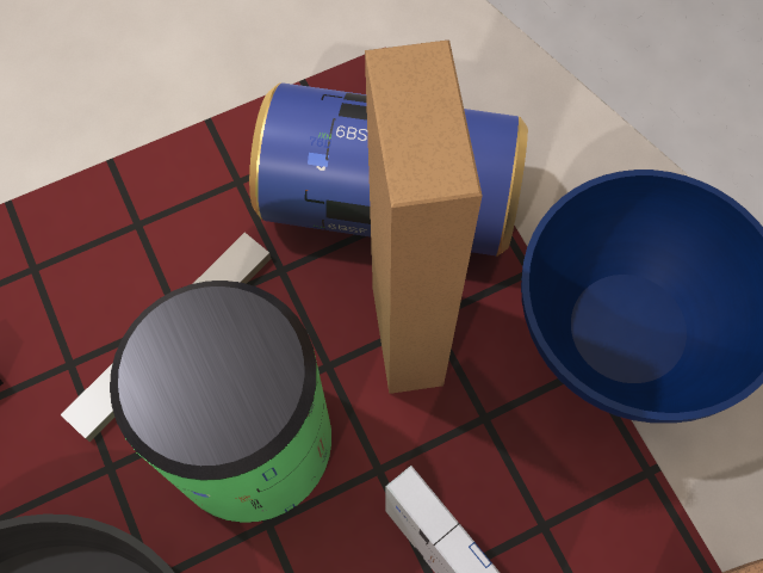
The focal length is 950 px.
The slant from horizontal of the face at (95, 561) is 0 degrees.
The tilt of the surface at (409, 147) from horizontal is 0 degrees.
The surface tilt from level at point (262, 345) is 0 degrees.
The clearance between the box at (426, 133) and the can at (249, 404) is 3 centimeters.
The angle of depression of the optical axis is 68 degrees.
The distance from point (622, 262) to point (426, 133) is 22 centimeters.
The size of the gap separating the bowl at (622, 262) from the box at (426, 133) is 3 centimeters.
